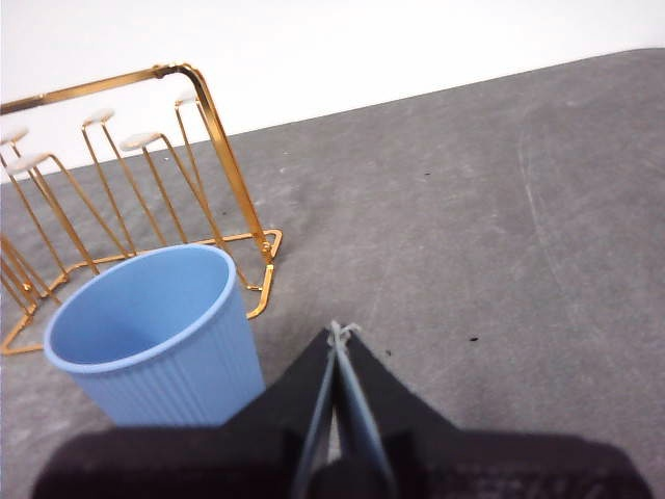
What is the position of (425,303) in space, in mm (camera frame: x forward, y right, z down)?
(323, 58, 38)

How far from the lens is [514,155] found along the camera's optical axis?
480 mm

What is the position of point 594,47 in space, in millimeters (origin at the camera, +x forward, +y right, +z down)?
(687, 371, -293)

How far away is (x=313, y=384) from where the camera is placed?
95 mm

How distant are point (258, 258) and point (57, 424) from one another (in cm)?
19.0

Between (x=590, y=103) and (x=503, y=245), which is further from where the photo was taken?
(x=590, y=103)

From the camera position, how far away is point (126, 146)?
330mm

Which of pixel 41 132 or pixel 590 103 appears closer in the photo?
pixel 590 103

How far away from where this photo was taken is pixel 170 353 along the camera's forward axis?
18.0 cm

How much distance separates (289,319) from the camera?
1.115 feet

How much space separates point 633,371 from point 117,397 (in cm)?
24.7

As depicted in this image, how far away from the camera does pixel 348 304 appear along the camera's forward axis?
13.38 inches

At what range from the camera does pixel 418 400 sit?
0.091 m

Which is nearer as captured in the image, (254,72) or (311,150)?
(311,150)

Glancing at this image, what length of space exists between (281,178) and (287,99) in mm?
226

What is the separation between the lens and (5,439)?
0.988ft

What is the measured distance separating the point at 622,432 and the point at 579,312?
83mm
